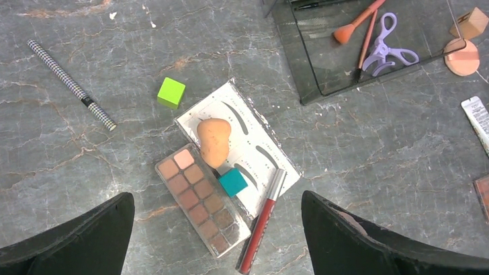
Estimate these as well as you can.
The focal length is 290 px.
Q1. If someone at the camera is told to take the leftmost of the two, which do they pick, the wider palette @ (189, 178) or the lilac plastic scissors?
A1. the wider palette

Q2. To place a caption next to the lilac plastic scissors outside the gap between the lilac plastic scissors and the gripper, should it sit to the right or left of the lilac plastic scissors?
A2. right

